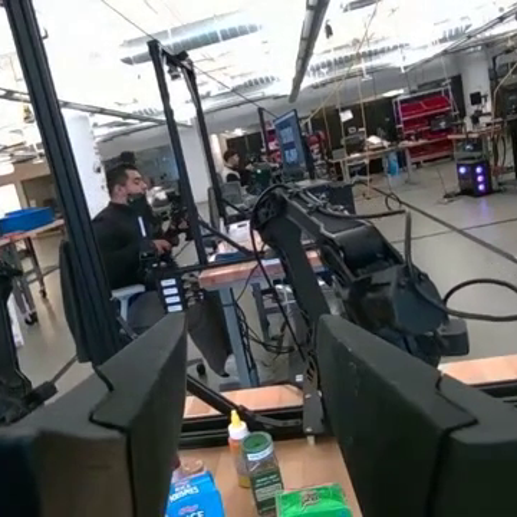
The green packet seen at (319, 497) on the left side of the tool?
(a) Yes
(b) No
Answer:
(b)
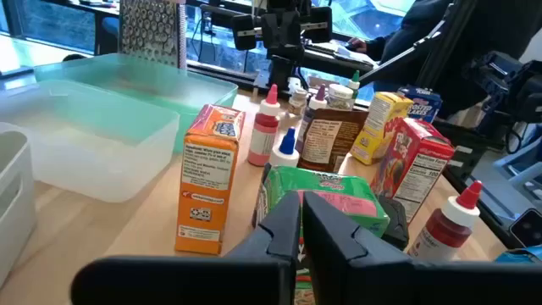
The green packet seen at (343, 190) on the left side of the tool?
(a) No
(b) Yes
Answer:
(a)
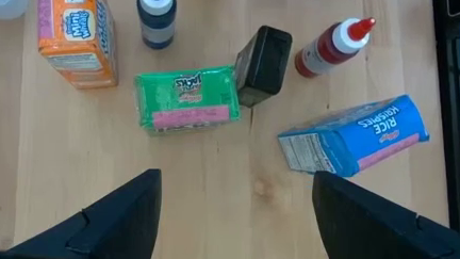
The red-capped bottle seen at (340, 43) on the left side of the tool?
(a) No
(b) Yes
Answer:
(a)
